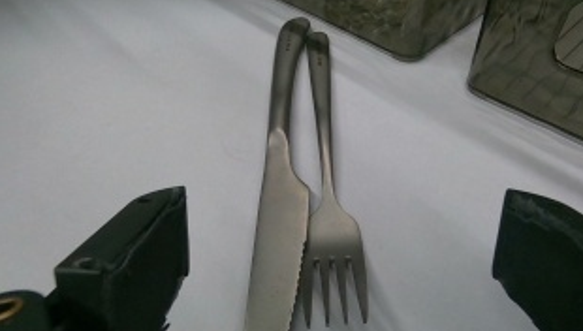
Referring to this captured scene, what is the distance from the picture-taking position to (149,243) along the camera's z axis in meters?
0.074

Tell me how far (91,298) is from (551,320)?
0.267ft

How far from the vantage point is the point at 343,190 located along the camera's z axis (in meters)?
0.173

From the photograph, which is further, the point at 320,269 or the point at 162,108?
the point at 162,108

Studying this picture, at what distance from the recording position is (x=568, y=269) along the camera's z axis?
0.071 meters

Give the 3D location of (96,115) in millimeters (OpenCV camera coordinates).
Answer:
(-105, -27, 224)

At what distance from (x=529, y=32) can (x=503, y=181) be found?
64mm

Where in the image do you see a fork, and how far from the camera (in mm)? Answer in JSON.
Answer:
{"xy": [330, 226], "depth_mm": 158}

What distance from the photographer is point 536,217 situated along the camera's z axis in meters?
0.080

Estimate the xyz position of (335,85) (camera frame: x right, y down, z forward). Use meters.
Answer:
(0.024, -0.043, 0.221)

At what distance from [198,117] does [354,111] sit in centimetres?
8.0

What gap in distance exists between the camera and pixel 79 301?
0.203 ft

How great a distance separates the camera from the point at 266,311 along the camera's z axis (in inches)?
5.23

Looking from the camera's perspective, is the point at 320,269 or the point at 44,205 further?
the point at 44,205

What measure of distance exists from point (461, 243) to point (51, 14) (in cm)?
32.4

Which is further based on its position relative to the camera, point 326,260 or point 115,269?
point 326,260

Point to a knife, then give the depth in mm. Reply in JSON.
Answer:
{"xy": [279, 236], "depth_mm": 153}

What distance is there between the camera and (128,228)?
0.243 ft

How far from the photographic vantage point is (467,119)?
194 mm
